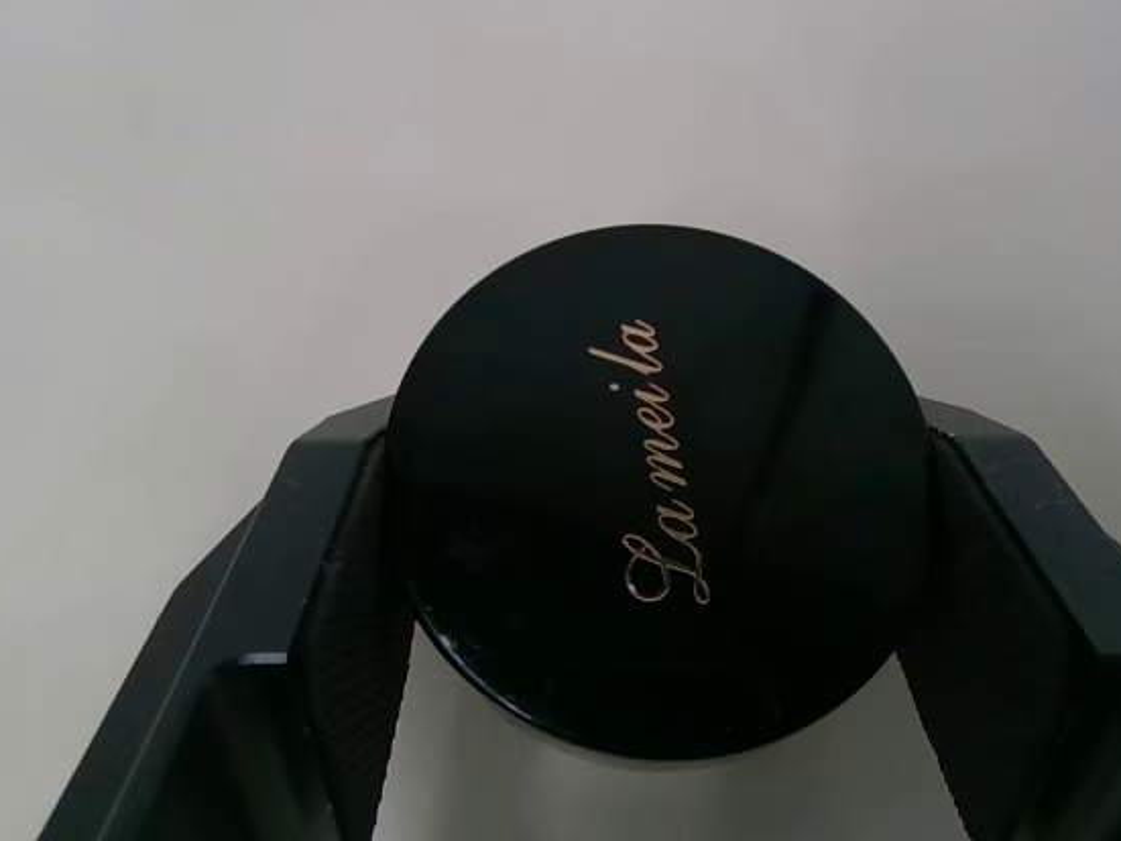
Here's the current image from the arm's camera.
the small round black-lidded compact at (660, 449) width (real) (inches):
1.9
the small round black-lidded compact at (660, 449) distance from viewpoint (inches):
2.9
